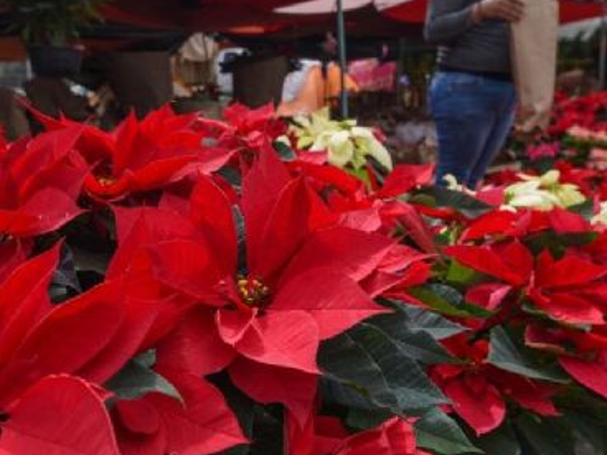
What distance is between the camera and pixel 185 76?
11136 mm

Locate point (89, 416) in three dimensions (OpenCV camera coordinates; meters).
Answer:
(-0.12, 0.11, 0.34)

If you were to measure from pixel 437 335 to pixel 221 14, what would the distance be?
21.3 ft

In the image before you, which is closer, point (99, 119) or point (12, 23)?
point (12, 23)

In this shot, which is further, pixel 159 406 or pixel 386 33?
pixel 386 33

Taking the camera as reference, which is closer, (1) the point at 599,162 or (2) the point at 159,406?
(2) the point at 159,406

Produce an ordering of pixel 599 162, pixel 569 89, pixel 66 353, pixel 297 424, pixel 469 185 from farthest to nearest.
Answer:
pixel 569 89, pixel 599 162, pixel 469 185, pixel 297 424, pixel 66 353

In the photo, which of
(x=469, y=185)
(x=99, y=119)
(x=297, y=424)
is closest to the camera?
(x=297, y=424)

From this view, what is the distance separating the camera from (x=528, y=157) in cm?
425

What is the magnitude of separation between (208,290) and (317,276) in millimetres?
92

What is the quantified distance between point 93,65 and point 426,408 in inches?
173

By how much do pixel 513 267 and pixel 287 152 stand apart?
0.39m

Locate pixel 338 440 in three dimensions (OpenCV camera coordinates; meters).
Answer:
(0.03, 0.17, 0.50)

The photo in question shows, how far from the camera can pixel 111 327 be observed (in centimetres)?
40

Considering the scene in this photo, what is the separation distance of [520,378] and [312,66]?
525 inches

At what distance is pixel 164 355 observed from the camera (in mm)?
473

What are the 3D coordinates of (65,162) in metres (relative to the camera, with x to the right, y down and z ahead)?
(-0.26, -0.07, 0.63)

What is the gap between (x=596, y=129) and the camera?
4851mm

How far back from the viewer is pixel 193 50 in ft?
35.3

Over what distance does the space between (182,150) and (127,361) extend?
0.36m

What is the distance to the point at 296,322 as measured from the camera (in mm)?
481

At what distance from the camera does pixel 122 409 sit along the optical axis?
1.34 feet

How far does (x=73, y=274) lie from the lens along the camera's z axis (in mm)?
507
